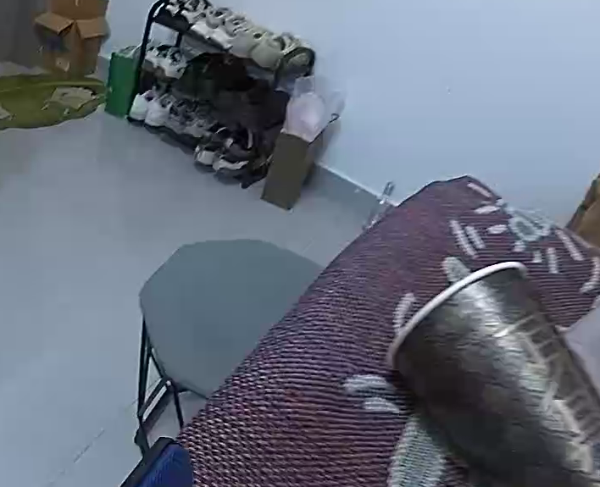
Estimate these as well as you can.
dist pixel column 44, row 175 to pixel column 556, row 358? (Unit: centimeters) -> 176.7
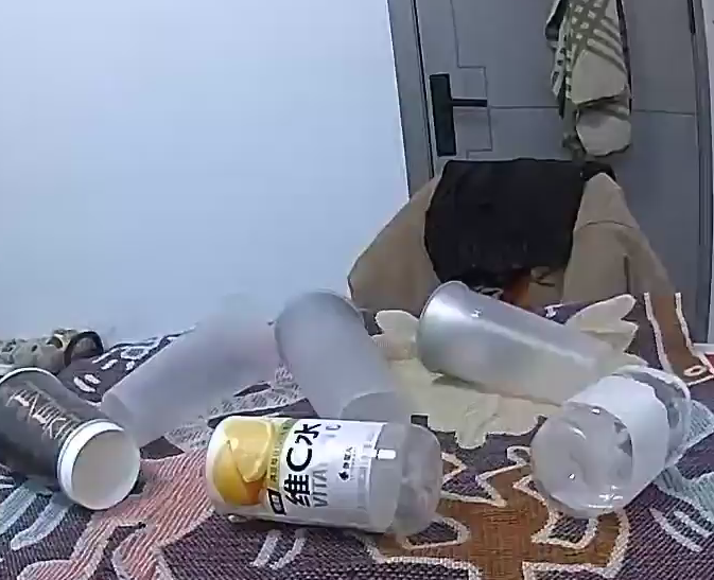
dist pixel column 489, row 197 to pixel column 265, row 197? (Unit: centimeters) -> 94.2
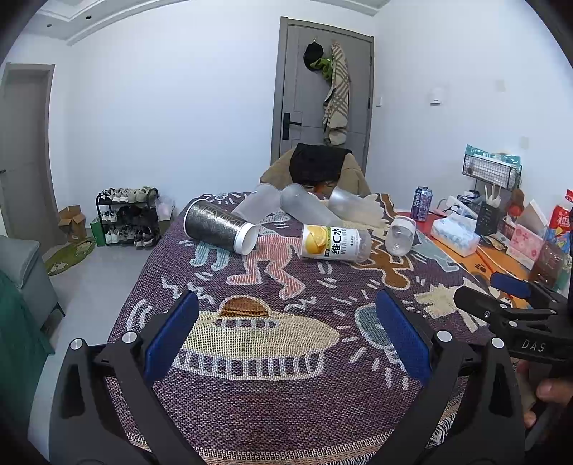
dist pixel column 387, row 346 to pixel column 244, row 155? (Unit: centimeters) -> 180.6
